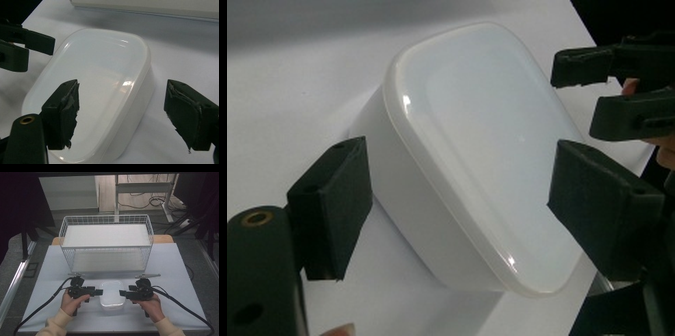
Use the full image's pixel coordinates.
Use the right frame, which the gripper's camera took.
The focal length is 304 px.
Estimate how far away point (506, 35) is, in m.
0.171
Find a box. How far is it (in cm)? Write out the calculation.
Position in the image: (474, 153)
Opposite edges: (407, 47), (555, 294)
Apparent size = √((555 − 407)² + (294 − 47)²) = 288 px
Physical size ≈ 11.5 cm
Depth = focal length × physical size / apparent size = 304 × 11.5 / 288 = 12.1 cm
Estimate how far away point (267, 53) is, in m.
0.148
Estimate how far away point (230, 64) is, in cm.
13.6
